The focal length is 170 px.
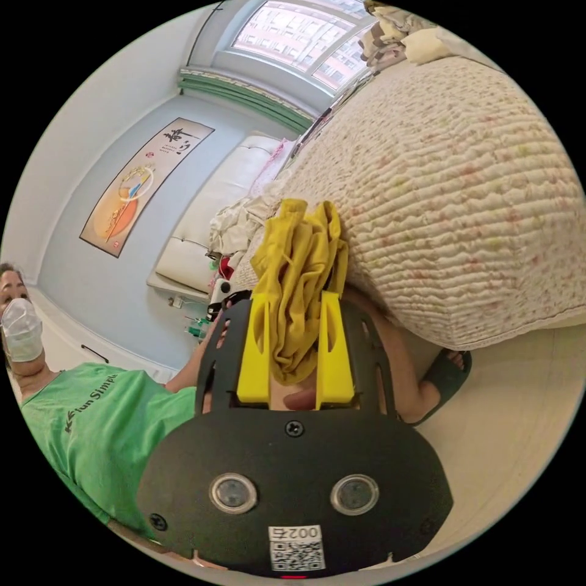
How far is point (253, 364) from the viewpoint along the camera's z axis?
7.0 centimetres

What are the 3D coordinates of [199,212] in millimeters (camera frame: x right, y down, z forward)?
(-896, -797, 1355)

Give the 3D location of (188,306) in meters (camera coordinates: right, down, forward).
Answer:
(-1.008, 0.085, 1.435)

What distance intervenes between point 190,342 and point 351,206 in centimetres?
172.1

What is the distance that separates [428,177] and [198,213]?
69.45 inches

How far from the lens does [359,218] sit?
165 millimetres

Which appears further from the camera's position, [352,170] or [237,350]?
[352,170]

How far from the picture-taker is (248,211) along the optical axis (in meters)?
0.713

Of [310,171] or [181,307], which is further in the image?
[181,307]

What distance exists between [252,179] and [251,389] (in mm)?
1934

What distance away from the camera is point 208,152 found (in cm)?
147.7

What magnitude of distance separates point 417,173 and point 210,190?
6.169ft

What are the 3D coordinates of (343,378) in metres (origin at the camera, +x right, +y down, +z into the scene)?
(0.020, 0.034, 0.065)

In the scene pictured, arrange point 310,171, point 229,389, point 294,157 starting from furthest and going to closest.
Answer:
point 294,157
point 310,171
point 229,389

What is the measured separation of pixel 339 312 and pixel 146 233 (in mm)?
1959

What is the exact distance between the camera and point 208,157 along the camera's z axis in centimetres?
148.1

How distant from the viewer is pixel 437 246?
113mm

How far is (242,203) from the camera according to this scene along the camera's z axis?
0.833 m

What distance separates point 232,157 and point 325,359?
2.294 meters

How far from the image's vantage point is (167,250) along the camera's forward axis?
49.39 inches

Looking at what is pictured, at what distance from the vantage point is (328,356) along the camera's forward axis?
2.89 inches

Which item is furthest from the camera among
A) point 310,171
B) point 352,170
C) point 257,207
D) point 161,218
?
point 161,218

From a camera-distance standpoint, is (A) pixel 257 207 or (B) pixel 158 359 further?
(B) pixel 158 359
